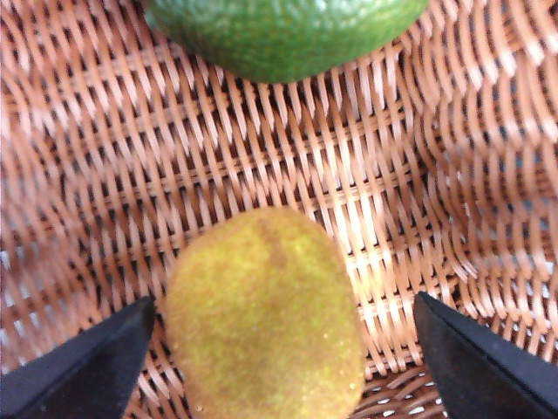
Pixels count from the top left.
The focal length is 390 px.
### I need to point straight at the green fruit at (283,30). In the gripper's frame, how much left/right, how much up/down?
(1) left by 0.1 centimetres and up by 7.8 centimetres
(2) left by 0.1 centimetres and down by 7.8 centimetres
(1)

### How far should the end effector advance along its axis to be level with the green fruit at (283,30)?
0.8 centimetres

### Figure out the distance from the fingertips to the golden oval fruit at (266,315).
2.5 centimetres

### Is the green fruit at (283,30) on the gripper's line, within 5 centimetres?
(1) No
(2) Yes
(1)

